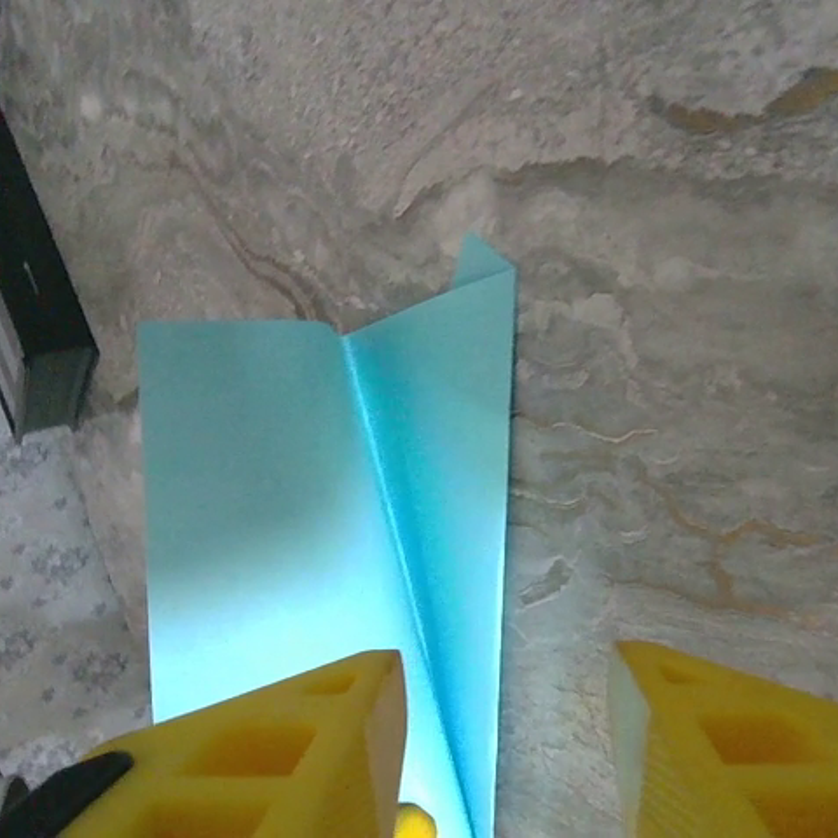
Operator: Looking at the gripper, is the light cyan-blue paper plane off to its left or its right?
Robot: Left, that's it.
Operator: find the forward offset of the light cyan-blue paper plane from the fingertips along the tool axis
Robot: Estimated 3.7 in.
